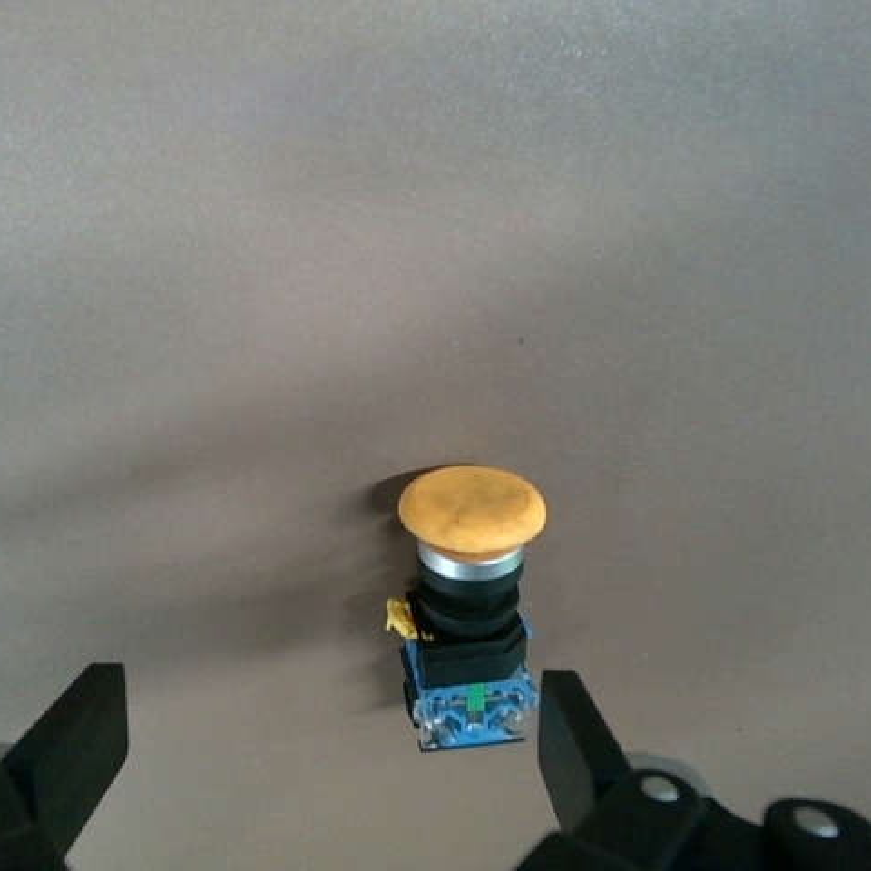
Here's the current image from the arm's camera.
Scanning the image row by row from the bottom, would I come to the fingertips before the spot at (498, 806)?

no

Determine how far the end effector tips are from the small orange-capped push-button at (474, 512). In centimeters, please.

5.9

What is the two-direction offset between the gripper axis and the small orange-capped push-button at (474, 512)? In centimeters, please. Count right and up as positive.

3.5, 4.3

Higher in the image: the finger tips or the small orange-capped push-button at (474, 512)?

the small orange-capped push-button at (474, 512)

